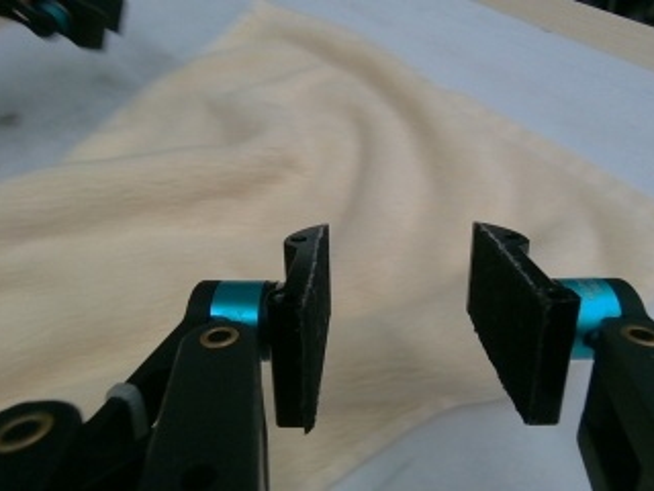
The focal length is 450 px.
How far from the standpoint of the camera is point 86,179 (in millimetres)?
259

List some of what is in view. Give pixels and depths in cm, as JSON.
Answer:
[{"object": "towel", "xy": [231, 205], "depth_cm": 25.1}]

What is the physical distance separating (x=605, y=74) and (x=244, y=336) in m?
0.296

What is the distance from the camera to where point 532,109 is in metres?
0.256

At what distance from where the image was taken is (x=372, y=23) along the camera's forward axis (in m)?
0.344

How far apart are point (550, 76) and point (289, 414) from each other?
0.279 m

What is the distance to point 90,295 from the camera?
23.0 centimetres

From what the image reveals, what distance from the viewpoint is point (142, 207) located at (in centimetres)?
25.8

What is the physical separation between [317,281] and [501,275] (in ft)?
0.120

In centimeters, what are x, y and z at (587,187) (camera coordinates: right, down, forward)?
(13.2, -2.9, 21.5)

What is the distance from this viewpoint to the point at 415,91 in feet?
0.932

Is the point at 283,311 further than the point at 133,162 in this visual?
No

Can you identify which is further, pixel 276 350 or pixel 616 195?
pixel 616 195

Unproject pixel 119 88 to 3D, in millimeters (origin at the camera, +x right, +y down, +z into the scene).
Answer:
(-157, -119, 346)

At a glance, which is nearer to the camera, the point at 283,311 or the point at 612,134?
the point at 283,311

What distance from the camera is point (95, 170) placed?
0.261 m

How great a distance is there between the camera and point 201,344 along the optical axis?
0.066m

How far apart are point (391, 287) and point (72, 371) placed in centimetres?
14.8
